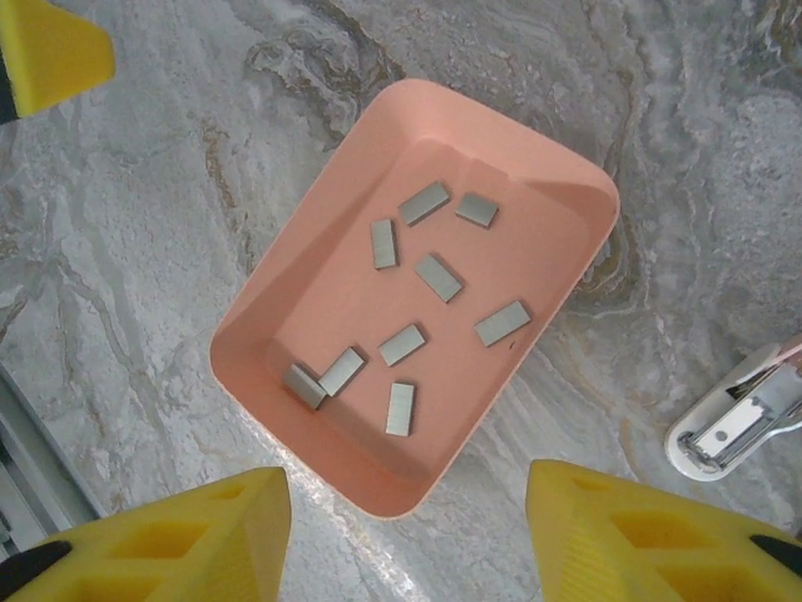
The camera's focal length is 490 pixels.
Estimate the left/right move needed to align the gripper with the stapler at column 739, row 420. Measure in m. Tell me briefly. Answer: My estimate is 0.140 m right.
From the camera, how far is the stapler at column 739, row 420? Measure in m. Tell me briefly. Answer: 0.203 m from the camera.
